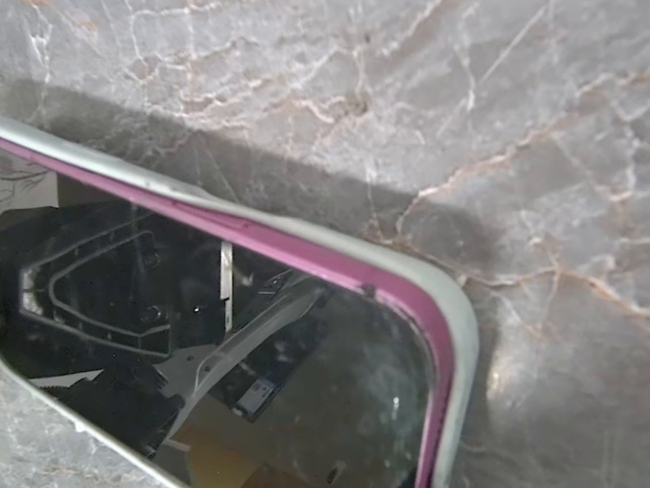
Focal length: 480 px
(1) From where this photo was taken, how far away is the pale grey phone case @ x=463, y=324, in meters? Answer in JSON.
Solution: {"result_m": 0.084}
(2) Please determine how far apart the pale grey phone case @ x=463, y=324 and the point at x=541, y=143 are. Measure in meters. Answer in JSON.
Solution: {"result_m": 0.032}
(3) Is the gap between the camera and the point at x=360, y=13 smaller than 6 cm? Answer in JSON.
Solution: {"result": false}
